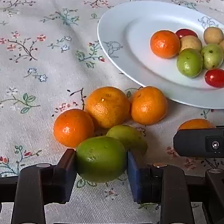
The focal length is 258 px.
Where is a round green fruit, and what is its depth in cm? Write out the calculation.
Position in the image: (100, 157)
Endpoints: (99, 136), (104, 182)
Size in pixels = sqrt((104 - 99)**2 + (182 - 136)**2) = 46 px
Actual size ~ 2.7 cm
Distance = focal length * actual size / size in pixels = 258 * 2.7 / 46 = 15.1 cm
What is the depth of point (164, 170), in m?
0.103
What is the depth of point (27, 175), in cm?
9.3
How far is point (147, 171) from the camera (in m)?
0.109
